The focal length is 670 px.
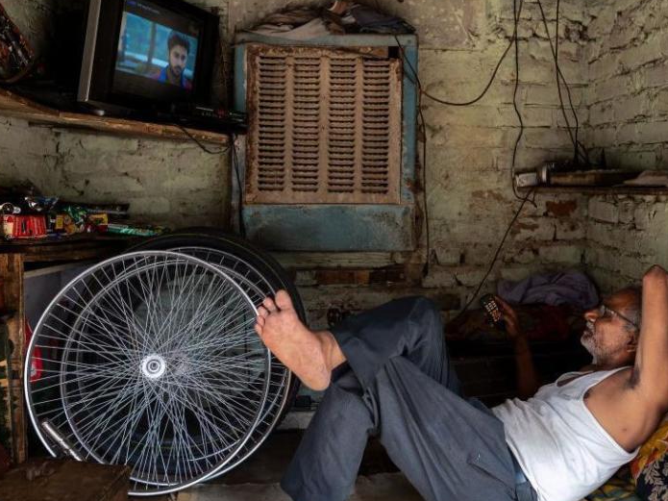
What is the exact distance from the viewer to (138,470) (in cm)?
253

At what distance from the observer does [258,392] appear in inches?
105

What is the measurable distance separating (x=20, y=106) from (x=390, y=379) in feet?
5.82

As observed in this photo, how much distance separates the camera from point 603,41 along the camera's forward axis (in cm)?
356

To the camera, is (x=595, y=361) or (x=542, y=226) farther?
(x=542, y=226)

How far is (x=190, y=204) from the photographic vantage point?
352cm

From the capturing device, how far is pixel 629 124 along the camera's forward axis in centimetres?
332

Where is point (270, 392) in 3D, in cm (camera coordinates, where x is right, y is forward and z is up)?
(-27, 289, -61)

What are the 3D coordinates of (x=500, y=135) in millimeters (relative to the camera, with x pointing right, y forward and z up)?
(913, 3686, 635)

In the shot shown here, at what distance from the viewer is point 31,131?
127 inches

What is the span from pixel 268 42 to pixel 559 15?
161cm

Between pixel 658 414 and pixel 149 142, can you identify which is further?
pixel 149 142

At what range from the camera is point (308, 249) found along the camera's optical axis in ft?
11.4

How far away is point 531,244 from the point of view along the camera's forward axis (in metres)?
3.75

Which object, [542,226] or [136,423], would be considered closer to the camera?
[136,423]

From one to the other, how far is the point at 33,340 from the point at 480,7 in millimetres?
2782

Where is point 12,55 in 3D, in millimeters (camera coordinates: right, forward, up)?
(-1346, 2732, 818)

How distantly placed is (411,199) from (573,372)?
4.29 ft

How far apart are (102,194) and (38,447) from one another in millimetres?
1330

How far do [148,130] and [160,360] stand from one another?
1.10m

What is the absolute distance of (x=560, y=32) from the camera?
368 centimetres
